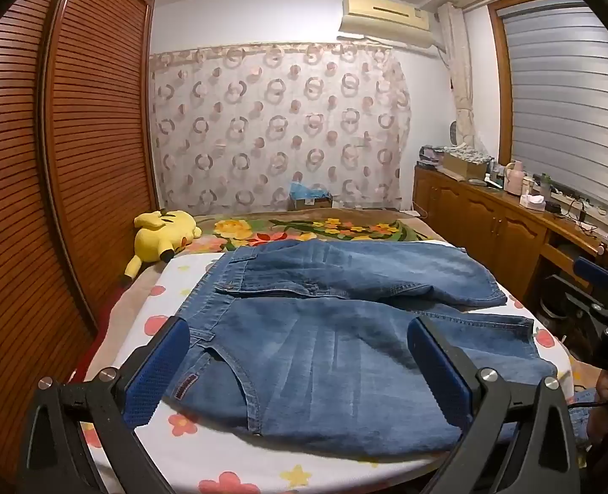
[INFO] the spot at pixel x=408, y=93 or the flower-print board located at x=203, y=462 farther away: the spot at pixel x=408, y=93
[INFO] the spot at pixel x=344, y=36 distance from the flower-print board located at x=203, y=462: 2.39 m
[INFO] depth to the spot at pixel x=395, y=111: 1.87 m
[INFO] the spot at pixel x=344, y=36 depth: 1.58 m
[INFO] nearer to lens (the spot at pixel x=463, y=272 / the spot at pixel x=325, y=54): the spot at pixel x=463, y=272
